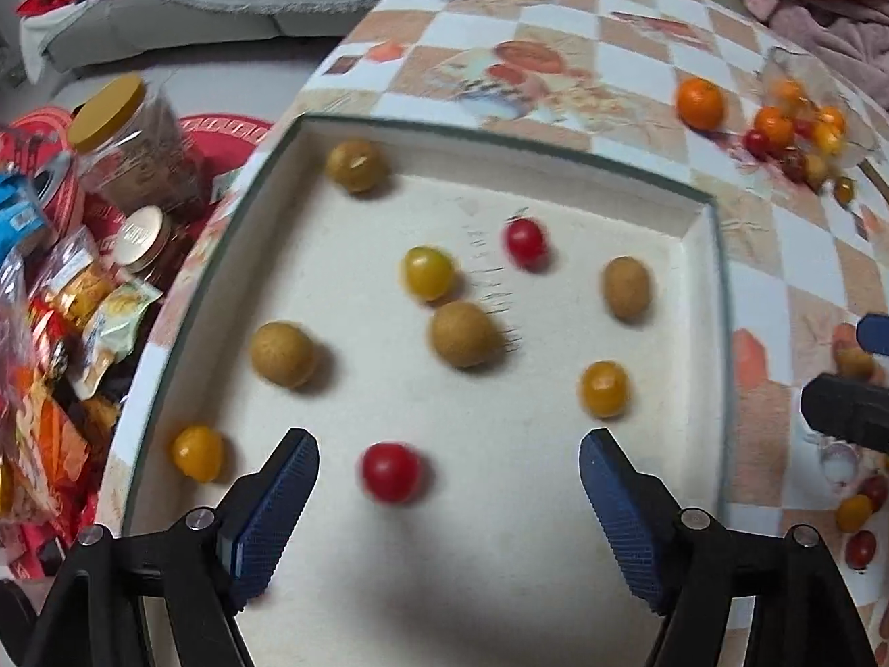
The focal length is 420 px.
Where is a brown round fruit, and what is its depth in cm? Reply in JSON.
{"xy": [465, 338], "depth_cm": 14.5}
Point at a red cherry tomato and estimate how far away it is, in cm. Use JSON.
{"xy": [390, 467], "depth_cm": 13.1}
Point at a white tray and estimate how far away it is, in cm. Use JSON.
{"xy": [480, 610], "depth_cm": 12.7}
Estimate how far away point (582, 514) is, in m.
0.141
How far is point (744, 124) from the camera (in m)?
0.237
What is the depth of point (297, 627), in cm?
12.2
